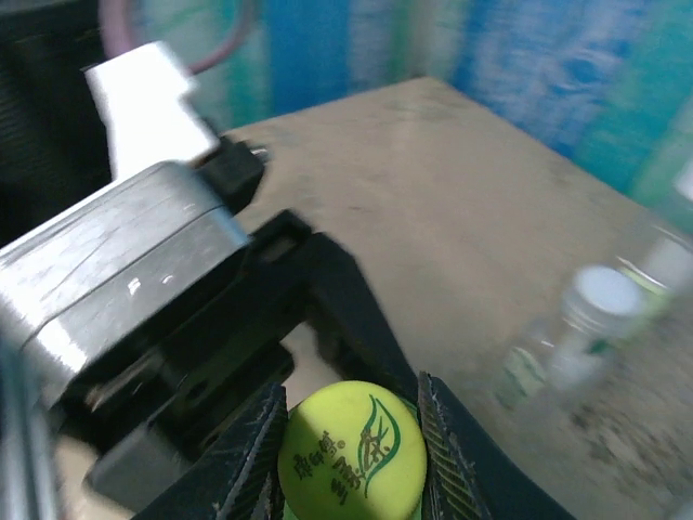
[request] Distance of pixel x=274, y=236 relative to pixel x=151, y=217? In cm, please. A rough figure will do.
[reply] 8 centimeters.
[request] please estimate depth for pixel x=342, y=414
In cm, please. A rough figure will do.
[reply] 8 centimeters.
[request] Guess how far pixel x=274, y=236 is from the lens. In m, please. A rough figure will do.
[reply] 0.15 meters.
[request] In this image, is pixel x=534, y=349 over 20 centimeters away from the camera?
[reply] Yes.
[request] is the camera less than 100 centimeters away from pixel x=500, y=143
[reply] Yes.
